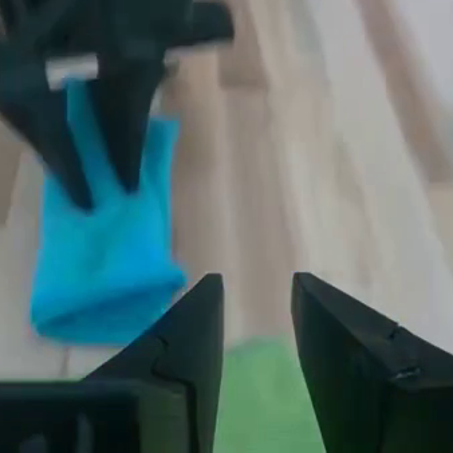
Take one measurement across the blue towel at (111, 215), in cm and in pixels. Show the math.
True span ~ 7.0 cm
Endpoints: (43, 207), (171, 222)
Span in the image = sqrt((171 - 43)**2 + (222 - 207)**2) = 129 px
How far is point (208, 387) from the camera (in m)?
0.072
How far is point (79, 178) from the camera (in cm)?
22.1
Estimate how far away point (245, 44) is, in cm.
34.6
